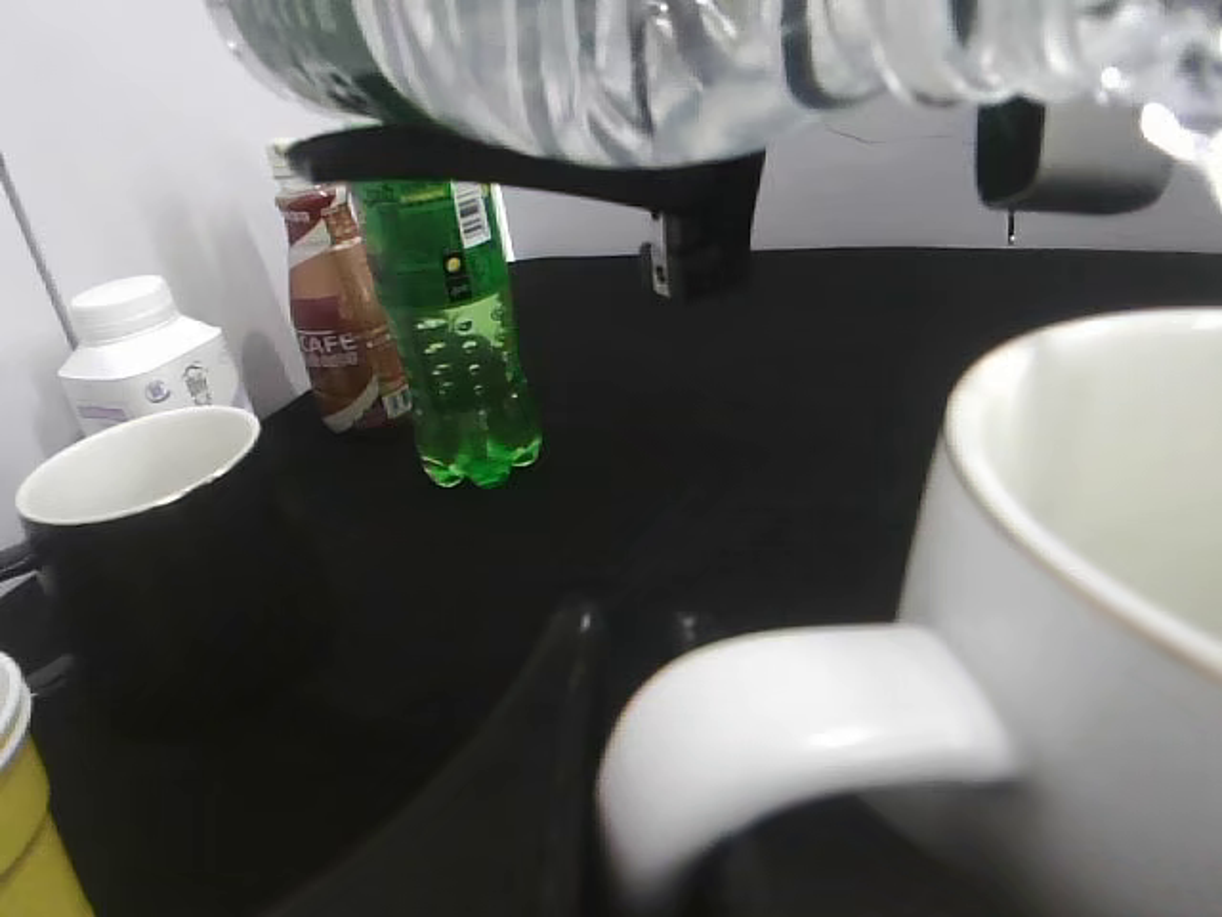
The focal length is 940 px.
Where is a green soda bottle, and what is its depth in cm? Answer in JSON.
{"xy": [451, 325], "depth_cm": 37.4}
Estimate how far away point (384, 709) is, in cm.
29.2
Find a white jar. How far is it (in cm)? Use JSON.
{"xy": [134, 352], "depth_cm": 36.5}
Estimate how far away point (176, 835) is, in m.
0.259
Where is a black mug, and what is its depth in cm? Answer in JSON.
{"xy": [142, 535], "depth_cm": 27.3}
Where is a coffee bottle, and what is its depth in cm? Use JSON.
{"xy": [333, 318], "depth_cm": 45.1}
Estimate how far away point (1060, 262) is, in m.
0.548
